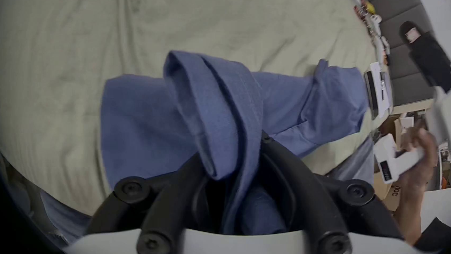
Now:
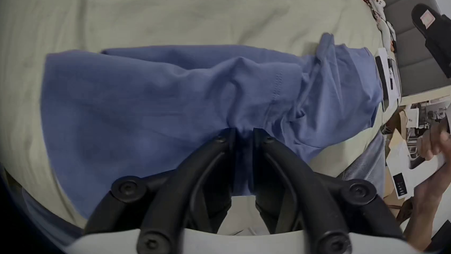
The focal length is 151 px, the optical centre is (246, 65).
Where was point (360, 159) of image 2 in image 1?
[351, 159]
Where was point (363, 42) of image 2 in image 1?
[356, 60]
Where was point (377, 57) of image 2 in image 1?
[368, 72]
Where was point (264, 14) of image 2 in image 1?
[276, 44]
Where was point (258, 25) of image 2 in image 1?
[273, 54]
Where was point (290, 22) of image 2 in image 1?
[295, 49]
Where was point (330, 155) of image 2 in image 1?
[324, 154]
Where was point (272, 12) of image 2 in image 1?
[282, 42]
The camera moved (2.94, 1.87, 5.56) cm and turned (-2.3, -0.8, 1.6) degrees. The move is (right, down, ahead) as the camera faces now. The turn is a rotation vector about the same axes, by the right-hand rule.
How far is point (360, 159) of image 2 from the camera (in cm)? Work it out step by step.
Match in image 1: (351, 159)
Lens distortion: too large to triangulate
Depth by eye: about 20.9 cm
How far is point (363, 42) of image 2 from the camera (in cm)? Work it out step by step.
Match in image 1: (356, 60)
Lens distortion: too large to triangulate
Depth by eye: about 31.1 cm
